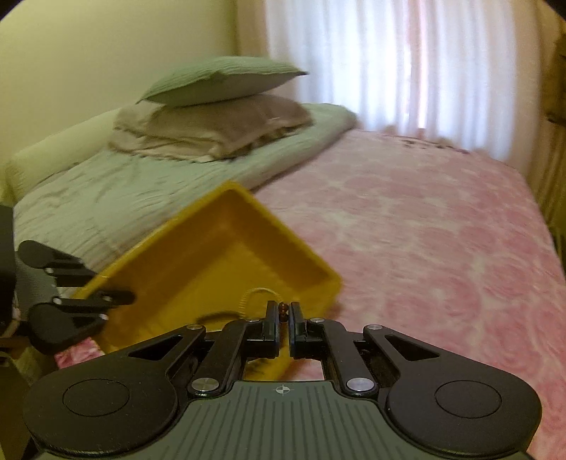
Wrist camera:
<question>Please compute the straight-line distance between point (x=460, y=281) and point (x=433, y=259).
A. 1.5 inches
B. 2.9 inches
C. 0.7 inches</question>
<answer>B. 2.9 inches</answer>
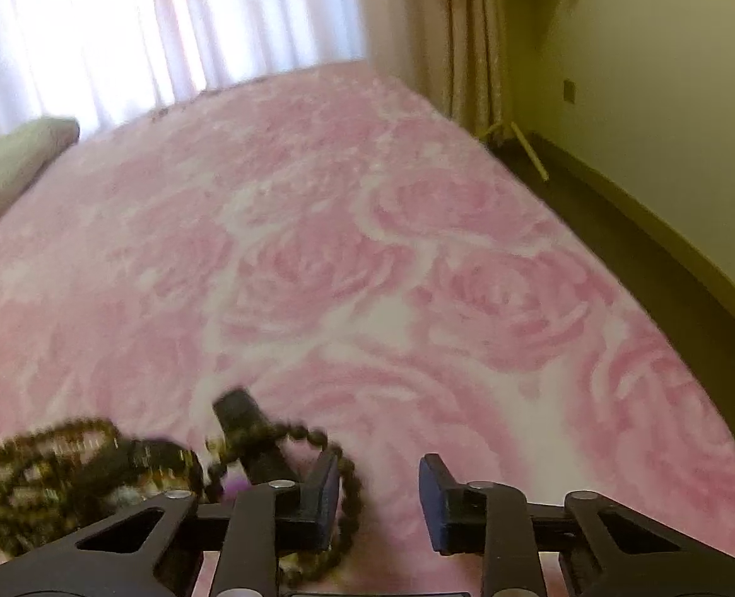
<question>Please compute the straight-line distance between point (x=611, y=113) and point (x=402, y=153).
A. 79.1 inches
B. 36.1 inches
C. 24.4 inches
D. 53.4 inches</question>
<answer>D. 53.4 inches</answer>
